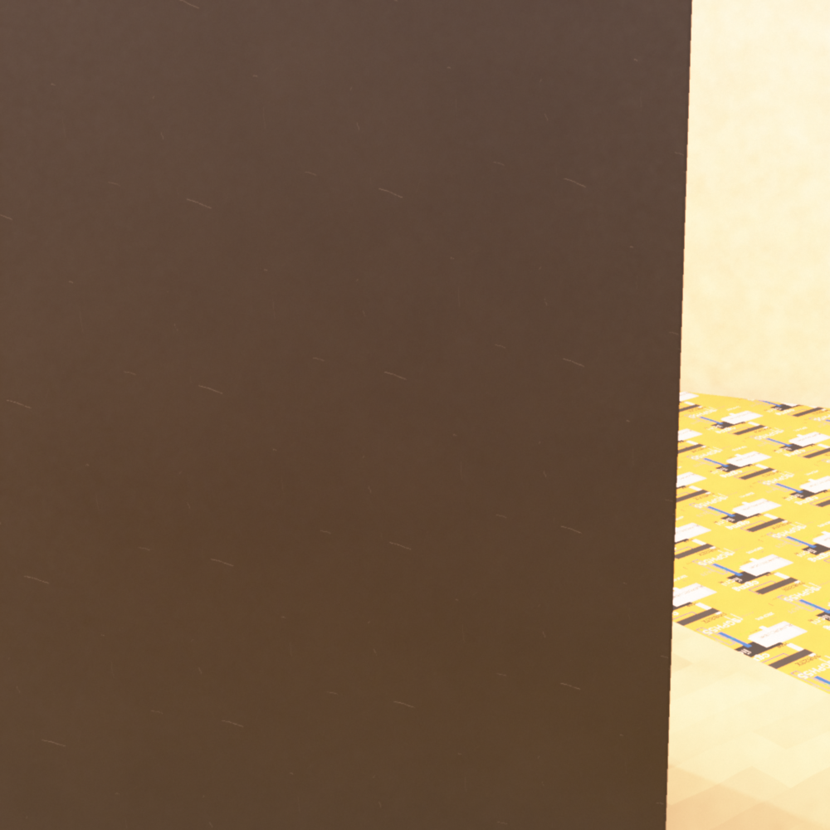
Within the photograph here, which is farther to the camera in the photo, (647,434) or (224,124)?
(647,434)

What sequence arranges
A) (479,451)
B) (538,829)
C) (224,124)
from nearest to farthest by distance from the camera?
(224,124)
(479,451)
(538,829)

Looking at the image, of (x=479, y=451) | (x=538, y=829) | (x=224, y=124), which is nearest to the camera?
(x=224, y=124)

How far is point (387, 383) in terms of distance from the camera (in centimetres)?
67.9

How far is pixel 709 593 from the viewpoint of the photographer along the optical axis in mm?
2694

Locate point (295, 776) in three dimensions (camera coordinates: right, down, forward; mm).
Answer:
(-55, 164, 728)

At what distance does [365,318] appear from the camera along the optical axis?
2.192ft

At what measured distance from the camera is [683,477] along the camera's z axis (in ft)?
10.556

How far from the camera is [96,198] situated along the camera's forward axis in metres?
0.633

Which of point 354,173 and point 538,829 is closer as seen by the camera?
point 354,173

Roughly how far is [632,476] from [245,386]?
17.8cm

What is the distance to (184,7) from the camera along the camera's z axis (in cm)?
61.7

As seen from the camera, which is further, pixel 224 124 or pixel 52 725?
pixel 52 725

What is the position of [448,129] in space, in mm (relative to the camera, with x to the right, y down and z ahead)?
(14, -116, 650)

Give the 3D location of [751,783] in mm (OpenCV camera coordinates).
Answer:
(192, 210, 913)

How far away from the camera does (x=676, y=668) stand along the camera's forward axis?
1047mm

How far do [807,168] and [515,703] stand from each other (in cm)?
293.9

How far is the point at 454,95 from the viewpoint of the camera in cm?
64.7

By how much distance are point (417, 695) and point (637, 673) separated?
0.340 feet

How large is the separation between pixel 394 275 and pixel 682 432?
113.26 inches

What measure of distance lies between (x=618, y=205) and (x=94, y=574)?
27.1cm

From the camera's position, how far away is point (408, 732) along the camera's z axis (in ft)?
2.401

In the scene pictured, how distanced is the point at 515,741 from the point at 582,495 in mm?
124
